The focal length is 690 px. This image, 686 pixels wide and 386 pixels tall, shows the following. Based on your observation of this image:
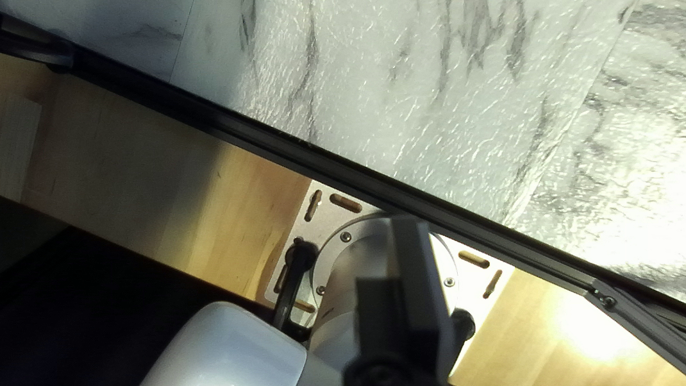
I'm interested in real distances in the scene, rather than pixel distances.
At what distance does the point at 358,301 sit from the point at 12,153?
576mm

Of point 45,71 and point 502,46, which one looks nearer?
point 502,46

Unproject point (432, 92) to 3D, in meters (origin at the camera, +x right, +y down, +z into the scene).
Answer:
(0.070, -0.078, 0.559)

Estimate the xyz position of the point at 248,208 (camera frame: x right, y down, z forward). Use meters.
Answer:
(-0.083, 0.014, 0.614)

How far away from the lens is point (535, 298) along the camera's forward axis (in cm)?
60.3

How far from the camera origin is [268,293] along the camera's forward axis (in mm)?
636

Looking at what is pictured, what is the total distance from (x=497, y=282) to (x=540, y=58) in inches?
7.41

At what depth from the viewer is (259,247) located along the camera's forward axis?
62.5 centimetres

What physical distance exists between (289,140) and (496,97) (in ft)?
0.550

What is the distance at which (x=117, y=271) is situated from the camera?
1.020 metres

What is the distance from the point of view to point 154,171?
613 mm

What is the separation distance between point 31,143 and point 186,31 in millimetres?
180

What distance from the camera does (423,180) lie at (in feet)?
1.905

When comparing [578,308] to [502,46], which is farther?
[578,308]

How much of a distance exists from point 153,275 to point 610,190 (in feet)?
2.303

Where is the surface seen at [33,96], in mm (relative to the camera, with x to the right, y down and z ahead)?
(-264, -82, 605)

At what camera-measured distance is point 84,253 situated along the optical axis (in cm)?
102.2

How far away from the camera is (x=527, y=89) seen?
55.0cm

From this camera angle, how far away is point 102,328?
90.7 cm

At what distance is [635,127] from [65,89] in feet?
1.517

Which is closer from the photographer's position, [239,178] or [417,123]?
[417,123]
